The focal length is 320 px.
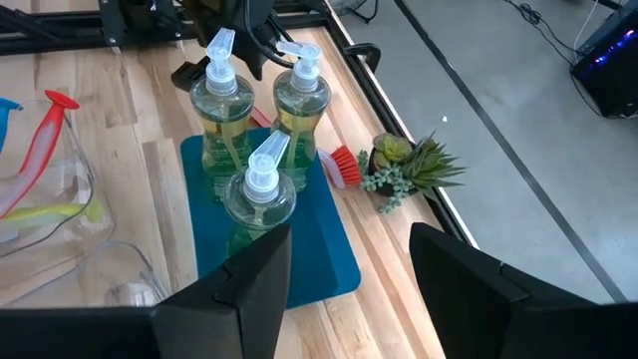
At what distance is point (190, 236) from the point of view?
17.24 inches

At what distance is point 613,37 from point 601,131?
0.63 m

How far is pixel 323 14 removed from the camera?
715mm

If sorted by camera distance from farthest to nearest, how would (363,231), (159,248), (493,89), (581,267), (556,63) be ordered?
1. (556,63)
2. (493,89)
3. (581,267)
4. (363,231)
5. (159,248)

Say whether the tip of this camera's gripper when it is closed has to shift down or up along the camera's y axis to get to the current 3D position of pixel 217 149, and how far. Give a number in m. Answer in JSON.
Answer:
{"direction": "up", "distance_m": 0.052}

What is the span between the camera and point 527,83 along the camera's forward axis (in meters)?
2.25

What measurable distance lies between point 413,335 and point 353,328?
84 millimetres

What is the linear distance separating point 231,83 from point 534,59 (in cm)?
280.7

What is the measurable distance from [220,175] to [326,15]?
1.624ft

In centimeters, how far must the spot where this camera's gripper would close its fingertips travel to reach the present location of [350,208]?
40.2

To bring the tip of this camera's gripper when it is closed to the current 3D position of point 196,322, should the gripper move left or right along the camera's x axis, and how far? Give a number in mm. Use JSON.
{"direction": "left", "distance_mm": 28}

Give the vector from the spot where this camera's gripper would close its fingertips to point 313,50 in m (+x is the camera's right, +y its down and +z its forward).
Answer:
(-0.022, -0.140, 0.194)

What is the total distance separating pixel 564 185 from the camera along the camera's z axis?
183.1 centimetres

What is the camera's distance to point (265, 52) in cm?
42.0

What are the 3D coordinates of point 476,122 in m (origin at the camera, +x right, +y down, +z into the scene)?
(0.912, -0.345, 1.941)

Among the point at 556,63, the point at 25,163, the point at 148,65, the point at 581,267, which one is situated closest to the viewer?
the point at 25,163

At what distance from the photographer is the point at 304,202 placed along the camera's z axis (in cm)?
49.6

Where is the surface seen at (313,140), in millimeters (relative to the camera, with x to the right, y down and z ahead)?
(-15, -49, 401)

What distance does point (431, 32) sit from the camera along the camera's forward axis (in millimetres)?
2305

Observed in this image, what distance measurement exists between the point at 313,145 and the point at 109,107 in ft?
1.16

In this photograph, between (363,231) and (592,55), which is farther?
(592,55)

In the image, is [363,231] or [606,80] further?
[606,80]

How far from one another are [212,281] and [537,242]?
1.90 meters

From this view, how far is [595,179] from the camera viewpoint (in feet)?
6.26

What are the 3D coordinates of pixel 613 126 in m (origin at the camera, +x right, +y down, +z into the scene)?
(1.990, -0.365, 2.197)

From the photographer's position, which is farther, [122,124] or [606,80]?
[606,80]

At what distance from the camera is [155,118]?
1.694ft
